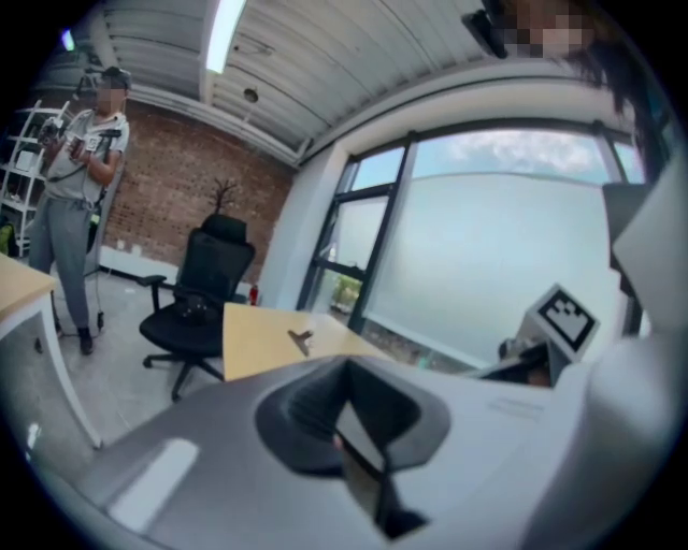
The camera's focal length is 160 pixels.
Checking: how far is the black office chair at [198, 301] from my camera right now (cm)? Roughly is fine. 82cm
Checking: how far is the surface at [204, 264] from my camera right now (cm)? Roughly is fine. 96cm
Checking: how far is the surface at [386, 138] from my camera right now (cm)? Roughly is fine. 150cm
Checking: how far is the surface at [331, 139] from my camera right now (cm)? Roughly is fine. 186cm
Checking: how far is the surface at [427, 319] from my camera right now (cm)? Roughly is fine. 100cm
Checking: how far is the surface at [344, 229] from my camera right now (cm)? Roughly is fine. 188cm
